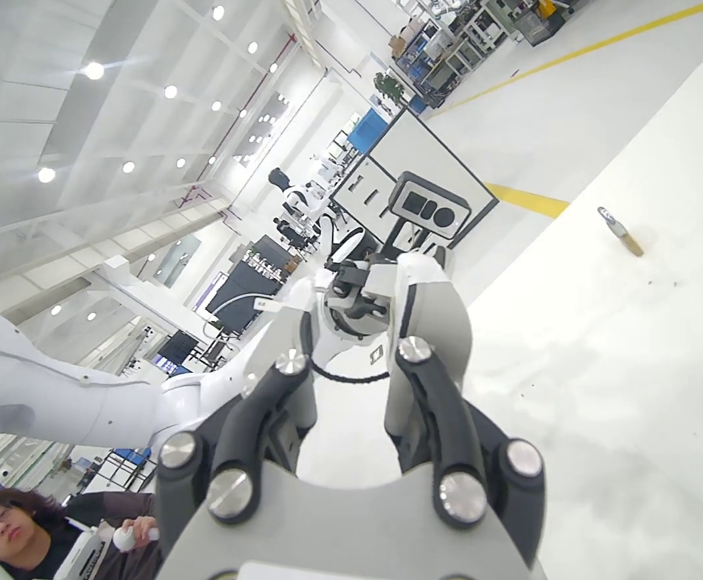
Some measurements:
I'd like the distance from the camera to the spot at pixel (549, 86). Measure in centimetres. Digits only.

245

Range to the spot at pixel (563, 569)? Measure in centimetres. Digits only.

24

is the spot at pixel (607, 124) nearer to camera compared to the spot at pixel (234, 130)

yes

Need the farther of the spot at pixel (19, 184) and the spot at pixel (569, 82) from the camera.

spot at pixel (19, 184)

How far back from the lens is the spot at pixel (304, 76)? Measure in centimetres. Digits only.

513

What is the Euclidean distance between the spot at pixel (549, 86) and the spot at pixel (234, 130)? Measure in centimetres. Digits only.

475

